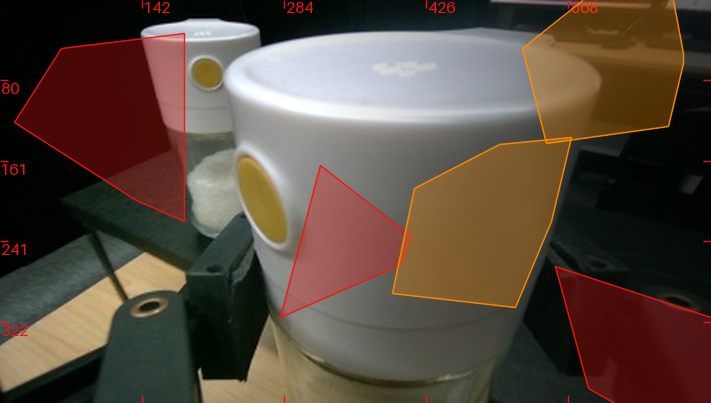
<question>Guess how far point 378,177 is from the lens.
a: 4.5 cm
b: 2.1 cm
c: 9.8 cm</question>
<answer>a</answer>
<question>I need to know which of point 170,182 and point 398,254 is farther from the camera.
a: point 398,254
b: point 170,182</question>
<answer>b</answer>
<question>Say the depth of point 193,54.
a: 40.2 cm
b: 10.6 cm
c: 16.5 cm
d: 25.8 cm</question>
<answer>c</answer>
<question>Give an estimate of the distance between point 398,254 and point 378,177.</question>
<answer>1.3 cm</answer>
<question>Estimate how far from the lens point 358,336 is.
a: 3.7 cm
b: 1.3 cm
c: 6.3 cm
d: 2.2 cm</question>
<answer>c</answer>
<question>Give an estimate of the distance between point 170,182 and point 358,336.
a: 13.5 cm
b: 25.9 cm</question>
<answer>b</answer>
